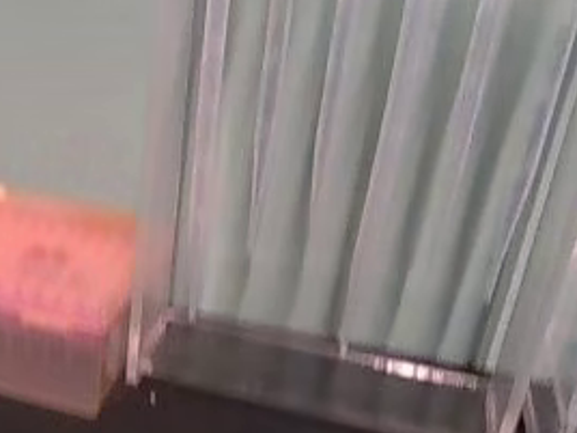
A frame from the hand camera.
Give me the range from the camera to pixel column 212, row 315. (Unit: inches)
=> 16.3
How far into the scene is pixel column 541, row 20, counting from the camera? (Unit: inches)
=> 13.5
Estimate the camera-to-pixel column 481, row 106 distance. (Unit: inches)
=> 14.2
